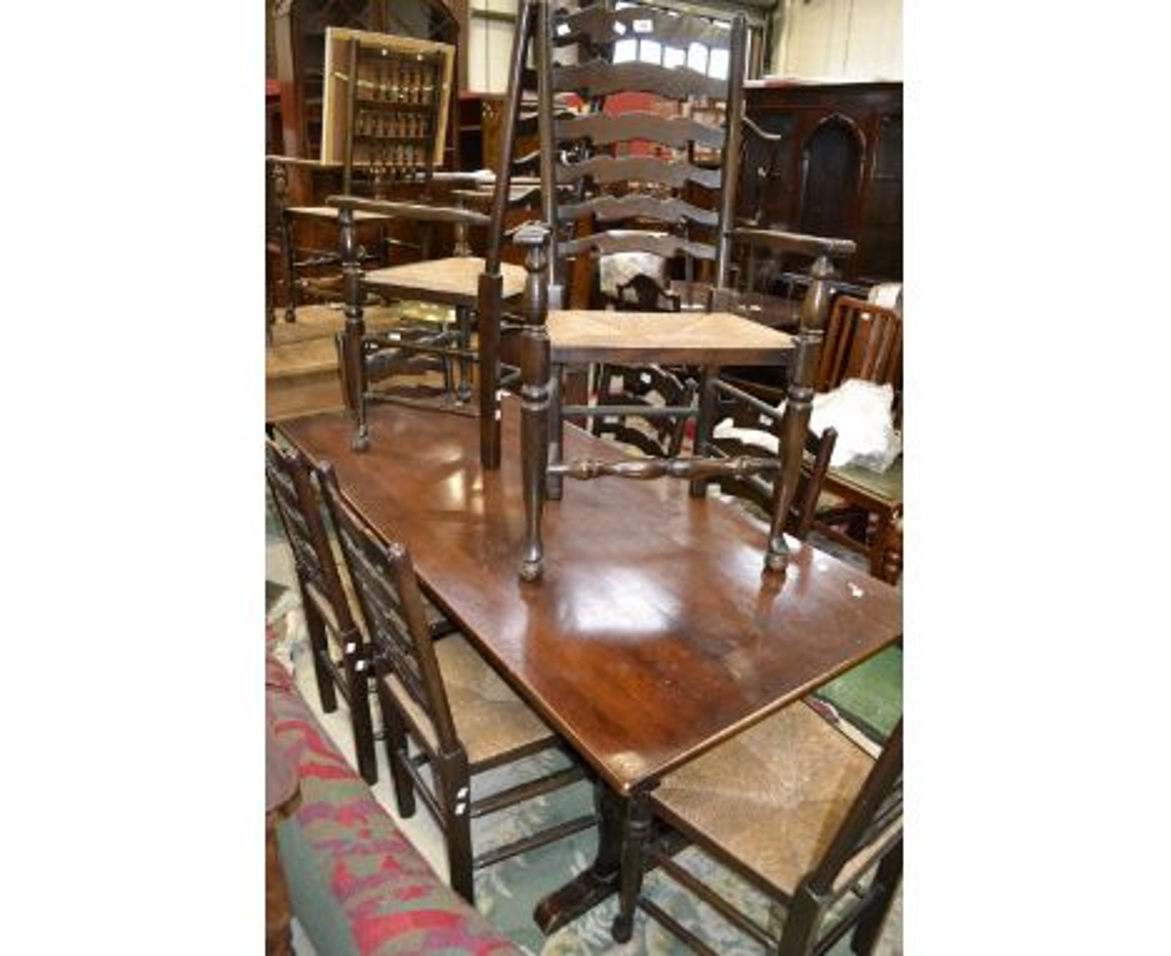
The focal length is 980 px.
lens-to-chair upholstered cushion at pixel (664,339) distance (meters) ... 1.86
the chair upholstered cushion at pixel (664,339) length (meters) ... 0.46
